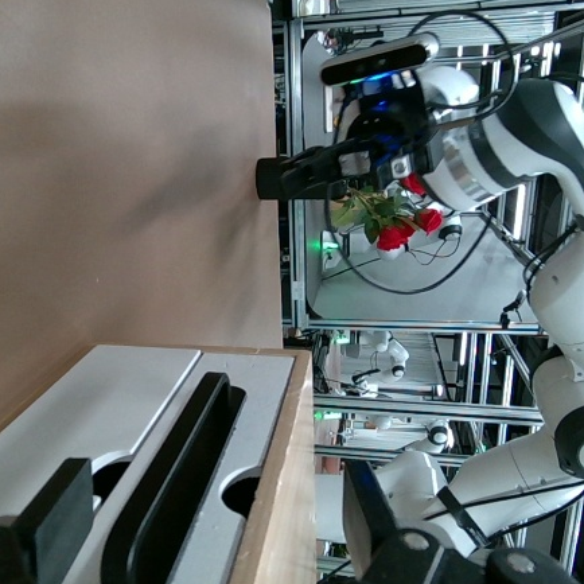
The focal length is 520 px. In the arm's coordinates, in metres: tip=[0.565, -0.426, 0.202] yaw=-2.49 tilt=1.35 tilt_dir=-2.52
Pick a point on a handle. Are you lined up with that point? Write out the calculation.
Handle: pixel (172, 470)
Spot straight below the gripper: left of the picture
Error right in the picture ≈ 0.086 m
Error up in the picture ≈ -0.045 m
Picture right, in the arm's axes = (cos(yaw), sin(yaw)) = (cos(-2.49), sin(-2.49)) = (-0.795, -0.606)
Picture up, in the arm's axes = (-sin(yaw), cos(yaw)) = (0.606, -0.795)
Move = error right · picture right + error up · picture up = 0.086 · (-0.795, -0.606) + (-0.045) · (0.606, -0.795) = (-0.096, -0.016) m
New position = tip + move = (0.565, -0.426) + (-0.096, -0.016) = (0.469, -0.442) m
Length of the move = √((-0.096)² + (-0.016)²) = 0.097 m
Lined up (within 0.02 m)? 0.097 ≥ 0.02, so no
